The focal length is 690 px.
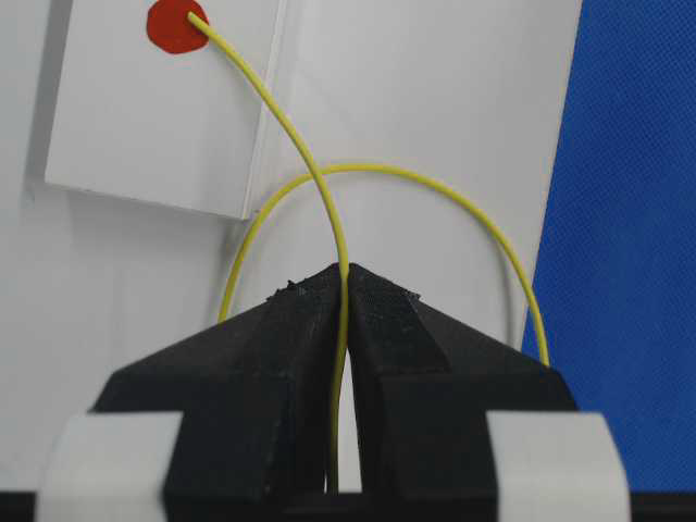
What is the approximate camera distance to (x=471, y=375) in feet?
0.256

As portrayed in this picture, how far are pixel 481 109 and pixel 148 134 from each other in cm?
10.0

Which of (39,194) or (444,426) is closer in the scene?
(444,426)

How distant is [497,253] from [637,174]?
54 millimetres

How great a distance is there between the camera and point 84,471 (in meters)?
0.064

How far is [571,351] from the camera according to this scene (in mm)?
221

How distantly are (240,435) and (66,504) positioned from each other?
0.055 ft

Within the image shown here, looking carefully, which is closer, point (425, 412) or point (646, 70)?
point (425, 412)

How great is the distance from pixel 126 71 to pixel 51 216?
5.1cm

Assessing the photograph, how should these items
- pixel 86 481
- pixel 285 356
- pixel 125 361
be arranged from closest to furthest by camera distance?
pixel 86 481 < pixel 285 356 < pixel 125 361

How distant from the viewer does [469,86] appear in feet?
0.696

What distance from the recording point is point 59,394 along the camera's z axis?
8.30 inches

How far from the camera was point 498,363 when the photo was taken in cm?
8.3

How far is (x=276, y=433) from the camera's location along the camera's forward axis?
2.70 inches

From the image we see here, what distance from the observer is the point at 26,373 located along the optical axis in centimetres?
21.0

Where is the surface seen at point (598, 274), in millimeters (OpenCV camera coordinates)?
(84, 6, 221)

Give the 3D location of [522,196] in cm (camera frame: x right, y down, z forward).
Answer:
(5.8, -1.9, 21.4)

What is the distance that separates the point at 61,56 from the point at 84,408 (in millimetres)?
106

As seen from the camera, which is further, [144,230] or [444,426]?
[144,230]

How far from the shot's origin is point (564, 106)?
21.9 centimetres

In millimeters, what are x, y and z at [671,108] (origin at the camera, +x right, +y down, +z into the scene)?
(108, -48, 221)

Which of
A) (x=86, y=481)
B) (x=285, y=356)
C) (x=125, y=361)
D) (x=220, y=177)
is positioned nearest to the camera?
(x=86, y=481)
